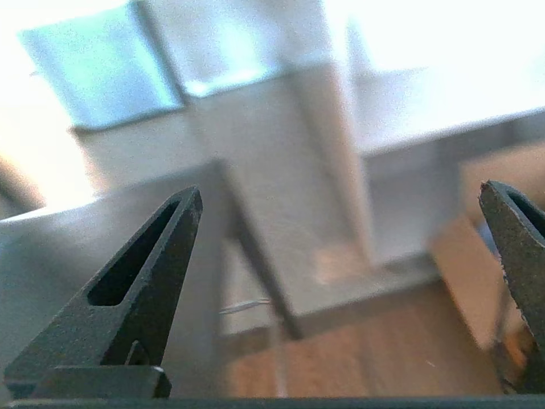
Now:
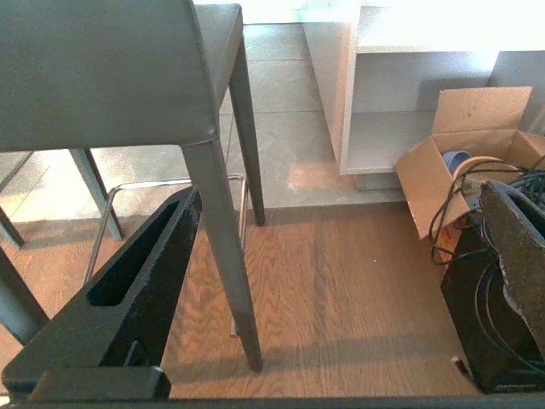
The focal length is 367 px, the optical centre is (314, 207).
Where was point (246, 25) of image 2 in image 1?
[238, 86]
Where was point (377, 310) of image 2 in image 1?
out of view
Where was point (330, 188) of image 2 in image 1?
[363, 274]
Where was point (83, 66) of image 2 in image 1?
out of view
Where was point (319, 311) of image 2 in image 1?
out of view
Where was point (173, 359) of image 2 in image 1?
out of view
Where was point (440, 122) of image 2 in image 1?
[471, 197]
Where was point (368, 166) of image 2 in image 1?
[399, 254]
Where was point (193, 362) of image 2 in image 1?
out of view
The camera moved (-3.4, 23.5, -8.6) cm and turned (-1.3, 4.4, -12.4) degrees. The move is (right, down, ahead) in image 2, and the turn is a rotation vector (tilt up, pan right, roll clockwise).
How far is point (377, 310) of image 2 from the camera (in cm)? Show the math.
In image 1: out of view, so can't triangulate
Depth by eye ~ 81.2 cm
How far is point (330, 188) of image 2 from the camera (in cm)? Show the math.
In image 1: (363, 274)
Lens distortion: small
Without the rotation = (363, 274) rotated by (1.3, -4.4, 12.4) degrees = (320, 271)
Shift in y = 271 - 188 = 83 px
Pixels from centre = 271 - 207 = 64 px
Depth = (focal length * move down - pixels from centre * move ahead) / shift = (367 * 23.5 - 64 * (-8.6)) / 83 = (8624.5 - (-550.4)) / 83 = 9174.9 / 83 = 110.5 cm
